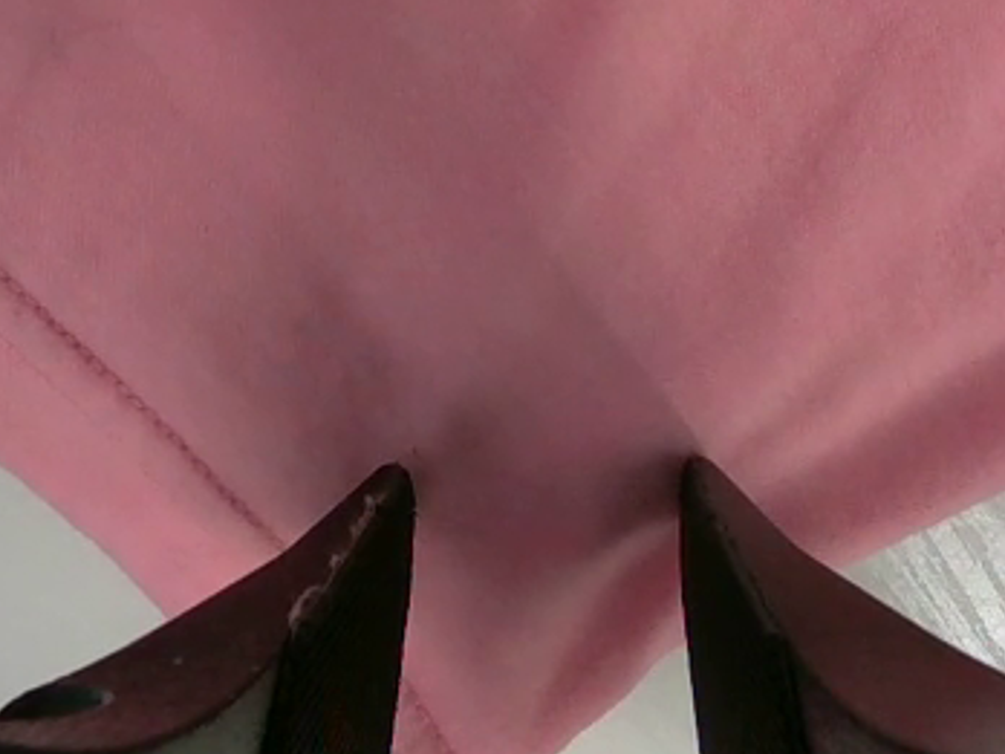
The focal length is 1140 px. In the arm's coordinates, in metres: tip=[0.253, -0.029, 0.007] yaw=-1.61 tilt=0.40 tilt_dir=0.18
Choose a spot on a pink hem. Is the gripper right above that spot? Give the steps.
Pink hem: pixel (1, 290)
Where the gripper would land: (535, 482)
Error right in the picture ≈ -0.065 m
Error up in the picture ≈ 0.027 m
Picture right, in the arm's axes = (cos(yaw), sin(yaw)) = (cos(-1.61), sin(-1.61)) = (-0.039, -0.999)
Picture up, in the arm's axes = (-sin(yaw), cos(yaw)) = (0.999, -0.039)
Move = error right × picture right + error up × picture up = -0.065 × (-0.039, -0.999) + 0.027 × (0.999, -0.039) = (0.030, 0.064) m
Goal = tip + move = (0.253, -0.029) + (0.030, 0.064) = (0.283, 0.035) m
Length of the move = √(0.030² + 0.064²) = 0.071 m
Lined up (within 0.02 m)? 0.071 ≥ 0.02, so no
